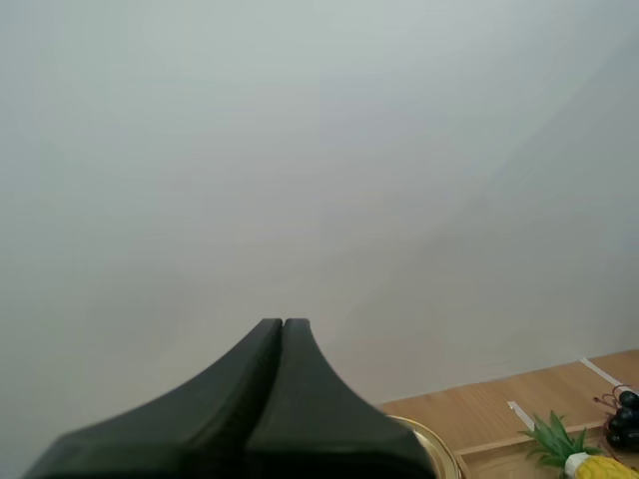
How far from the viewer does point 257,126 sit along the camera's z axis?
0.503 meters

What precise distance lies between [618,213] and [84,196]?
0.773m

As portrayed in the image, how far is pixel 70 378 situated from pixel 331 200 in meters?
0.458

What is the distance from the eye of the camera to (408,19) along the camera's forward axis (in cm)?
49.3

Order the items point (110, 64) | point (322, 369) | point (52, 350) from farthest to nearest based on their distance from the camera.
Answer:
point (52, 350) > point (110, 64) > point (322, 369)

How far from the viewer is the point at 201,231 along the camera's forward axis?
52.8 cm

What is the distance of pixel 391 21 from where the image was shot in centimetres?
49.1

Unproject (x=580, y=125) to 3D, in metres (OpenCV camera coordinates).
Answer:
(0.368, -0.164, 0.556)

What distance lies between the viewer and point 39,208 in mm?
496

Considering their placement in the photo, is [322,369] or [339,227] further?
[339,227]

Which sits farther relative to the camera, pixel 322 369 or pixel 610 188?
pixel 610 188

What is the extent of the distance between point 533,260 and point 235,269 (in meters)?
0.451

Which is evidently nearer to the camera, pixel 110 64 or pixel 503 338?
pixel 110 64

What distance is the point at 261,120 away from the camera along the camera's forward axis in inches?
19.77

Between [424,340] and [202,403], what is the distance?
58.5 centimetres

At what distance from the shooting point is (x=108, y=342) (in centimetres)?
55.1

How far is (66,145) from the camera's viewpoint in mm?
482

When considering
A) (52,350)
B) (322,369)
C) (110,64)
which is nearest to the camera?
(322,369)

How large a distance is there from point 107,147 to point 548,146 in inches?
23.76

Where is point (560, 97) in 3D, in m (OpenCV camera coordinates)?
(0.331, -0.200, 0.543)

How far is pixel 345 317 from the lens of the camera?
583 mm

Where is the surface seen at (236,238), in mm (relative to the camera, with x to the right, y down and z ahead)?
(-125, -1, 536)

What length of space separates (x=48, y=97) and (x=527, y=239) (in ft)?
2.219
